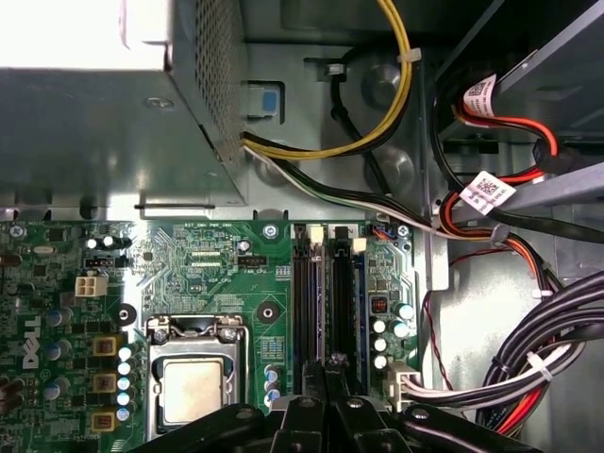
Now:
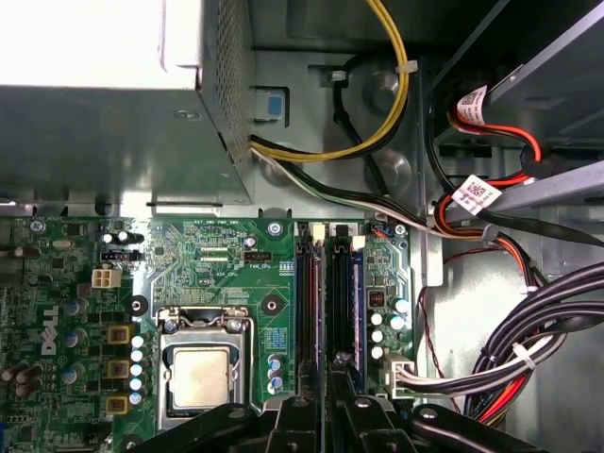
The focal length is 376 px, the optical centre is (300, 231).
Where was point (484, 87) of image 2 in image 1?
[493, 76]
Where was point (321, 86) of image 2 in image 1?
[318, 80]
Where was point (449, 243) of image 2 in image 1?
[455, 244]
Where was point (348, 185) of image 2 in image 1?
[348, 184]
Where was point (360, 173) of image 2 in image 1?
[361, 171]
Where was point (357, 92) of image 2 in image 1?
[355, 87]
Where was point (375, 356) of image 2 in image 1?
[378, 366]
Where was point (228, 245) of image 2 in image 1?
[221, 250]
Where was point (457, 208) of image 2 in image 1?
[464, 207]
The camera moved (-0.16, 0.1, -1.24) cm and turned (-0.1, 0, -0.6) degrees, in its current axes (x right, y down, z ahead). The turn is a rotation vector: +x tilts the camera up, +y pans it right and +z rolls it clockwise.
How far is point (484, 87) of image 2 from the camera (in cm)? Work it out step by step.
Match in image 1: (493, 76)
Lens distortion: small
Without the rotation = (493, 76) rotated by (0.1, 0, 0.6) degrees = (495, 77)
Shift in x = 495 - 484 = 11 px
Pixels from centre = 495 - 300 = 195 px
Depth = (focal length · move right - pixels from centre · move ahead) / shift = (376 · (-0.16) - 195 · (-1.24)) / 11 = (-60.16 - (-241.8)) / 11 = 181.64 / 11 = 16.5 cm
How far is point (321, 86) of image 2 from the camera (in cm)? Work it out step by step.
Match in image 1: (318, 80)
Lens distortion: small
Without the rotation = (318, 80) rotated by (0.1, 0, 0.6) degrees = (320, 79)
Shift in y = 79 - 86 = -7 px, too small to triangulate
Depth ≈ 23.6 cm
